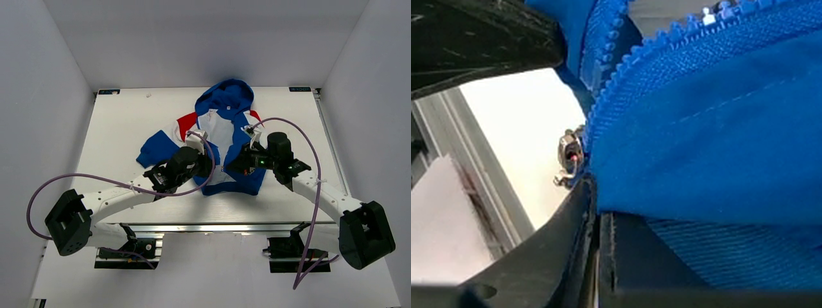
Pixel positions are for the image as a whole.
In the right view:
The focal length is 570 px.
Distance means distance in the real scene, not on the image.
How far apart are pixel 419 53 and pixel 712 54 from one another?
3.57 inches

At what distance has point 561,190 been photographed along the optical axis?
37.0 cm

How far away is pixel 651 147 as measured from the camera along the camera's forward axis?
119 millimetres

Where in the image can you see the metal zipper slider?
(573, 151)

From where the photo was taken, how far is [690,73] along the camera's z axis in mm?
115

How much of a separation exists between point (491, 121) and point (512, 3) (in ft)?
0.920

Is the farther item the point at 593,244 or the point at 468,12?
the point at 468,12

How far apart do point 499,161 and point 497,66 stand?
0.840 feet

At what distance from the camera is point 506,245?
1.308 ft

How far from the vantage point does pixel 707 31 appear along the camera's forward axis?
0.114m

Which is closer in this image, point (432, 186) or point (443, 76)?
point (443, 76)

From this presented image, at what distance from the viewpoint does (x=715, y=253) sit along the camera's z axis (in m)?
0.124

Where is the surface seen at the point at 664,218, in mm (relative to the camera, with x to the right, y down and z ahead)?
(10, 13, 116)

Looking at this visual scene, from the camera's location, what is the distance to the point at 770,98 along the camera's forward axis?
0.115 metres

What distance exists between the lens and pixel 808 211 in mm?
118

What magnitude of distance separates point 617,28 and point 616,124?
0.031 metres

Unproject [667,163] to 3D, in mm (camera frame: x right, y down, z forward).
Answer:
(10, 2, 117)

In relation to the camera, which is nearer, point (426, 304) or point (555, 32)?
point (426, 304)
